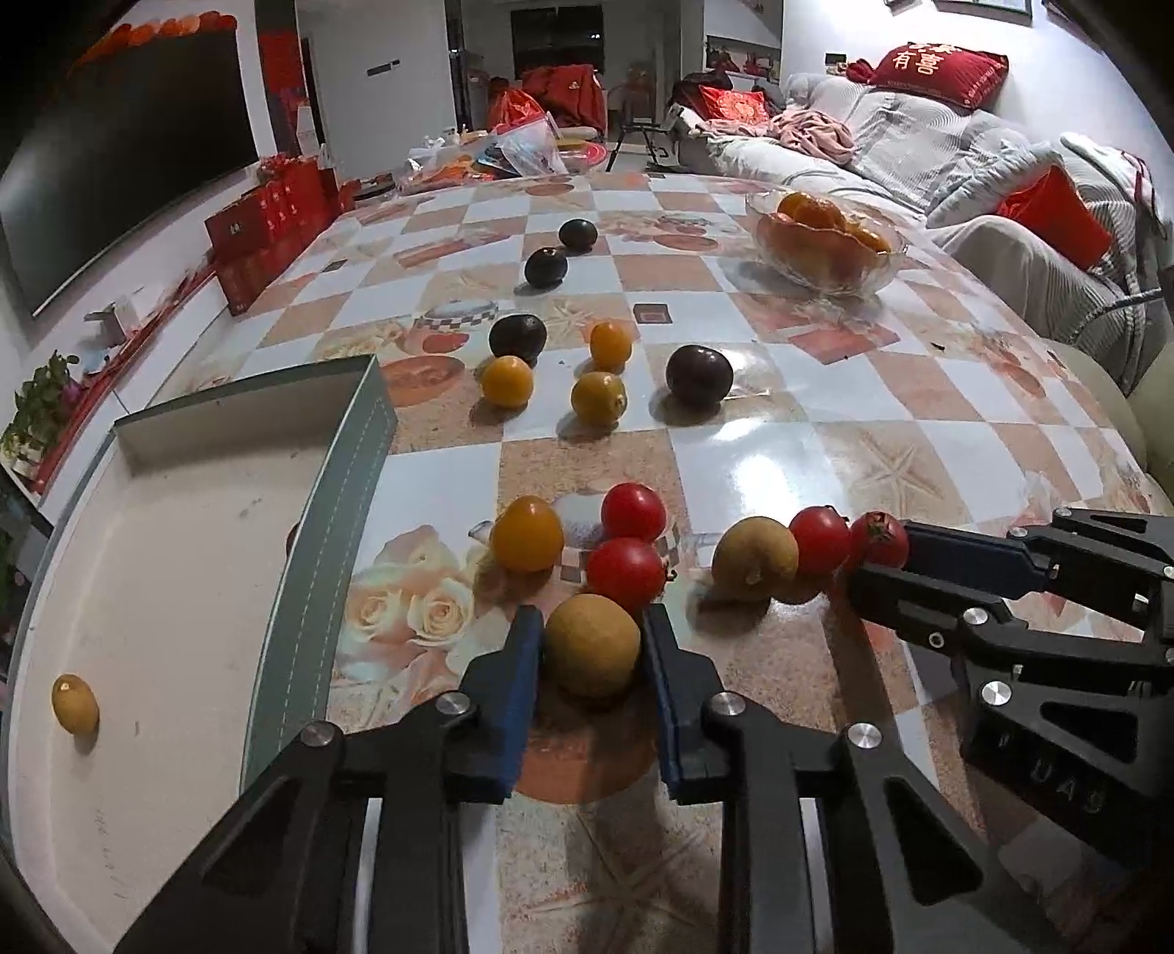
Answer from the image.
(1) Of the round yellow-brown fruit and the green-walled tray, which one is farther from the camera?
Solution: the green-walled tray
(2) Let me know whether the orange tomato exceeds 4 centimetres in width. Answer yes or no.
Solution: no
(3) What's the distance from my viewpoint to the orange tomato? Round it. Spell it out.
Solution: thirteen centimetres
